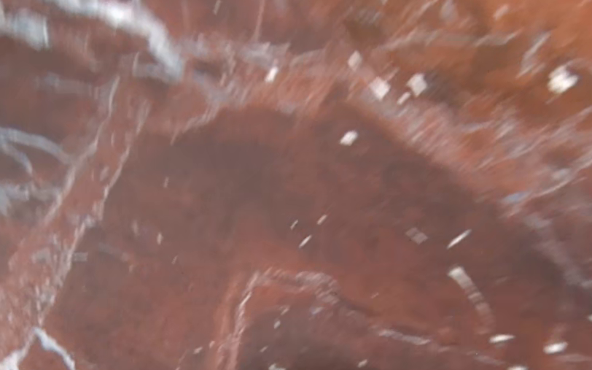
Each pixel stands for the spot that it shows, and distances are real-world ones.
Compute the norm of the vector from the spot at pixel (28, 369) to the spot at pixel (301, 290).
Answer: 0.081 meters
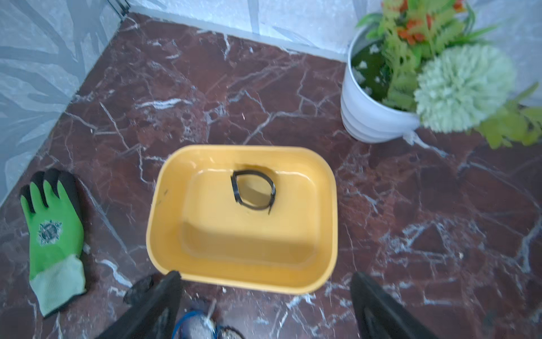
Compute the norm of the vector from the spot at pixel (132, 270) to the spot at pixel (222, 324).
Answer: 0.170 meters
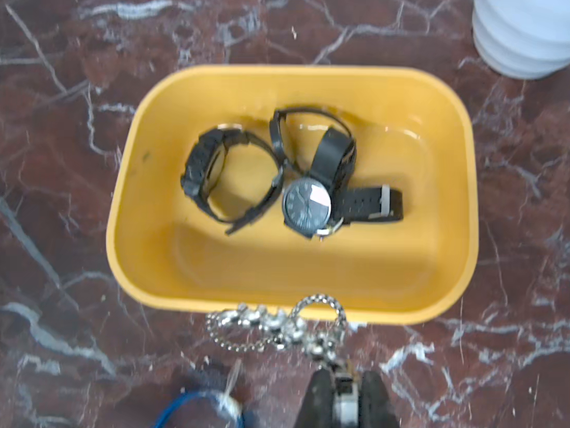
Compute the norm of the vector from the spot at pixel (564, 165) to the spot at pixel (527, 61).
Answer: 0.088 meters
